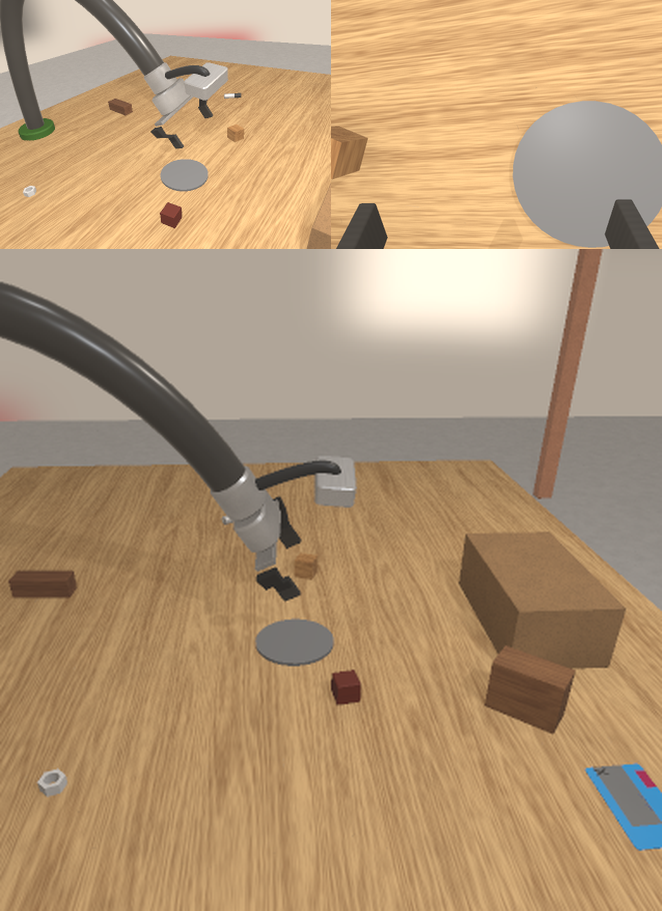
**If I'm looking through this camera, how far away is the cube at (333, 151) in m? Round it. Digits only.**
0.18

**I'd like the distance from the camera to the coaster at (588, 170). (in m) Round it. Digits only.**
0.17

**Give me the depth of the point at (524, 192). (in m) Round it. Digits only.**
0.18

**I need the depth offset of the point at (345, 28) relative to the point at (600, 177), please. (in m) Round it. Digits only.**
0.03

**What's the z-distance of the point at (446, 135) from the camera in m? Round it. Digits only.**
0.19

